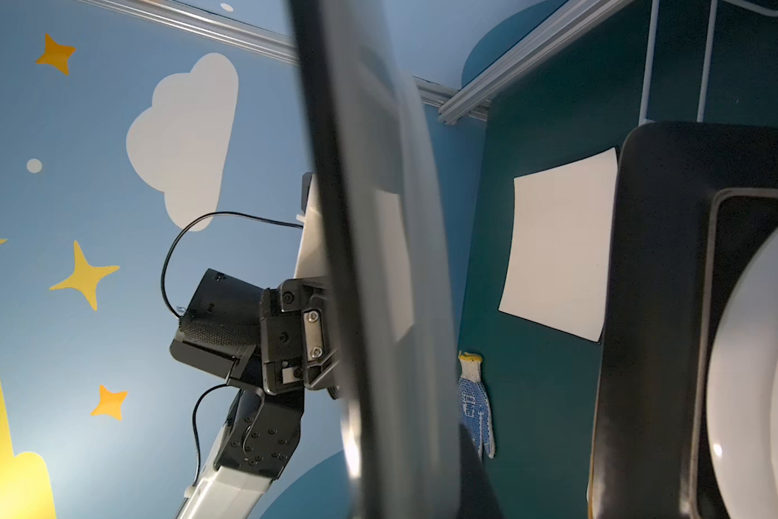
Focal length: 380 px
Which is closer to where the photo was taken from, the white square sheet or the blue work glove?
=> The white square sheet
